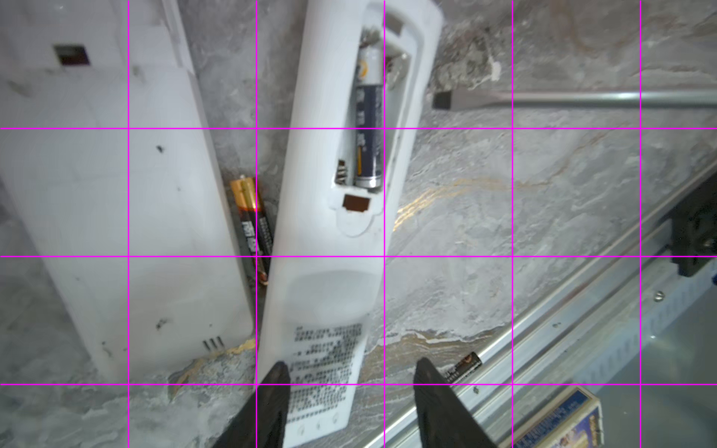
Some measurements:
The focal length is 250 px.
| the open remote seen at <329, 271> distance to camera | 3.8 inches |
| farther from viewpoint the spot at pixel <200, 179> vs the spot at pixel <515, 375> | the spot at pixel <515, 375> |
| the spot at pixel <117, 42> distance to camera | 2.8 inches |
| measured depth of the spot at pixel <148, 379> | 4.3 inches |
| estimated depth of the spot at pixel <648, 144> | 6.9 inches |
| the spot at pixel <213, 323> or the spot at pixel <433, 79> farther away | the spot at pixel <433, 79> |
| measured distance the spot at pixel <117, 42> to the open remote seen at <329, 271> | 3.6 inches |
